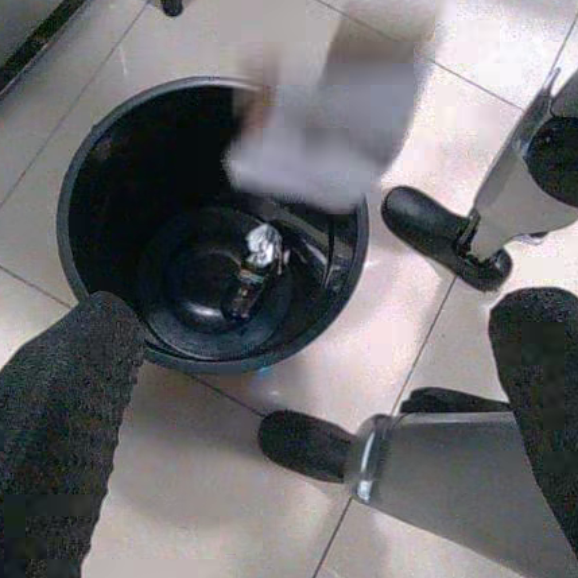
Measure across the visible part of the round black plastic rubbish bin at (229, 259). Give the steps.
Physical span ≈ 25.9 cm
Edge pixels: (100, 123), (308, 342)
Span in the image = sqrt((308 - 100)^2 + (342 - 123)^2) = 302 px
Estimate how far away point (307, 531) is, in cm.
64.6
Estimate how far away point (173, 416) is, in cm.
66.1
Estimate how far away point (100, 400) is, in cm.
8.1
